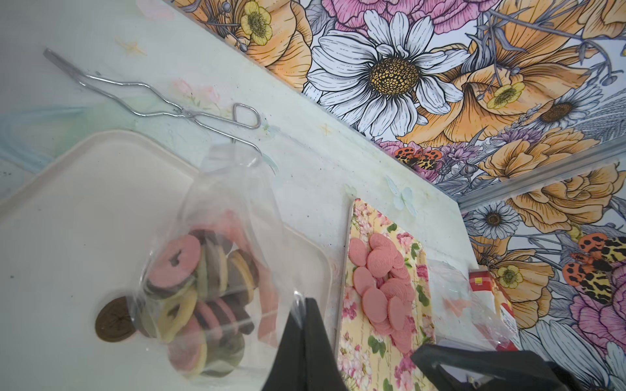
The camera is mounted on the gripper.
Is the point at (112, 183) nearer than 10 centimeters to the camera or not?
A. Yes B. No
B
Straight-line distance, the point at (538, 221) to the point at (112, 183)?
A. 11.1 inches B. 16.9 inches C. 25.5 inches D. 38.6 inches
D
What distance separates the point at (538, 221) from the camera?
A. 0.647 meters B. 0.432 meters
A
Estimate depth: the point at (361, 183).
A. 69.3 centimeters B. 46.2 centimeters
B
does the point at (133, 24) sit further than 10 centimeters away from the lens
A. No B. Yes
B
